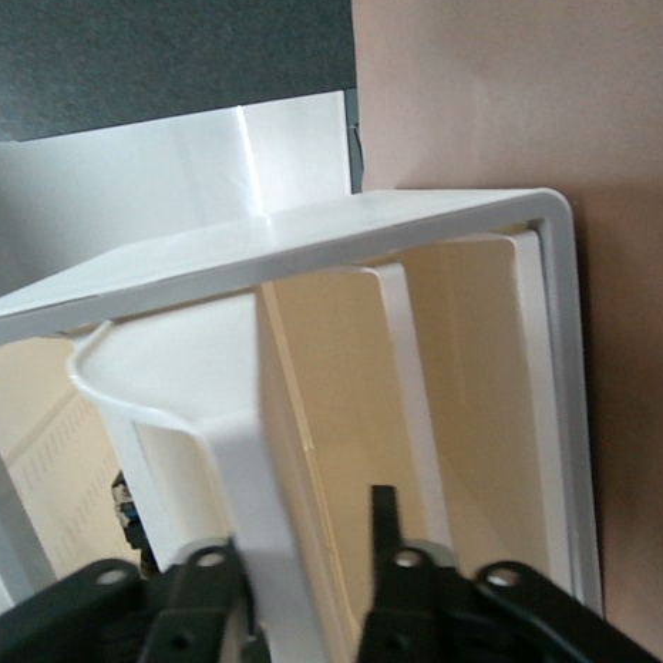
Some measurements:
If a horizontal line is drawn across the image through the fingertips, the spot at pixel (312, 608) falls below it.
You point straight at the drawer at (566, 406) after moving 115 mm to the right and 14 mm up.
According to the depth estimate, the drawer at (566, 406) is 273 mm from the camera.
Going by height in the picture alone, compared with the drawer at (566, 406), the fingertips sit lower.
